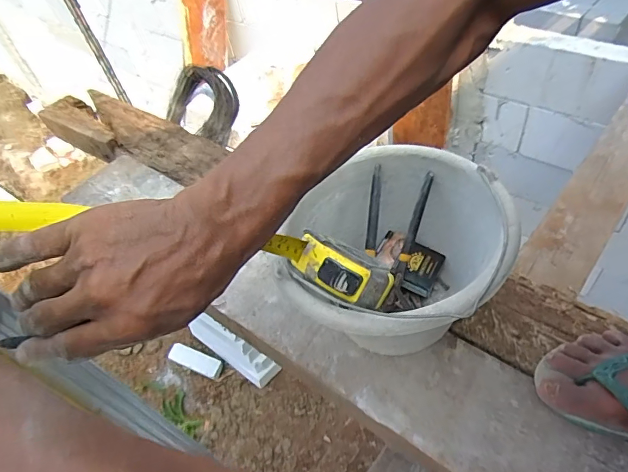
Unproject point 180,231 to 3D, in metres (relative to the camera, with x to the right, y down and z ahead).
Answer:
(-0.084, -0.002, 0.284)

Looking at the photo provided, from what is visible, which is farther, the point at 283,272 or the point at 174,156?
the point at 174,156

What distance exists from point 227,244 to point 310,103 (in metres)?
0.107

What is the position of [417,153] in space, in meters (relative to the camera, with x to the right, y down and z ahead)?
(0.127, -0.099, 0.518)

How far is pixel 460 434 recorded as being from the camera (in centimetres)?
44.4

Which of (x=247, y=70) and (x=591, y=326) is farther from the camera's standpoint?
(x=247, y=70)

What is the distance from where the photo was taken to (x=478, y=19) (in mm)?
276

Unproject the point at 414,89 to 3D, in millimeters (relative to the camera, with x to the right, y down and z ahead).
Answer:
(69, -98, 292)

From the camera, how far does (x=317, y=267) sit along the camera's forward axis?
1.310 ft

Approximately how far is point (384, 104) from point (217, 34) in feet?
7.164

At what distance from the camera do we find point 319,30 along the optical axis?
1875 mm

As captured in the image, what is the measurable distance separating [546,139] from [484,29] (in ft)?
4.677

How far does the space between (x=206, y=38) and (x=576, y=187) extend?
6.545 ft

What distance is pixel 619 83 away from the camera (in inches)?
48.02

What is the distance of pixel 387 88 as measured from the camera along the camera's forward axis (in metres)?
0.280

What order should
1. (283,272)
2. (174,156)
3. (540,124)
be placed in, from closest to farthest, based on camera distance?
(283,272) < (174,156) < (540,124)

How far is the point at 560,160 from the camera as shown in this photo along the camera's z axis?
1511 mm

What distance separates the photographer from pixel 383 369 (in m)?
0.509

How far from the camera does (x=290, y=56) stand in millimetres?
1918

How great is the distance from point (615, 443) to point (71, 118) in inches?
48.19

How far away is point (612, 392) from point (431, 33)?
0.398 m

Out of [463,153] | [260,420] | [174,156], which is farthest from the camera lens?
[260,420]

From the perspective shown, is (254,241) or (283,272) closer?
(254,241)
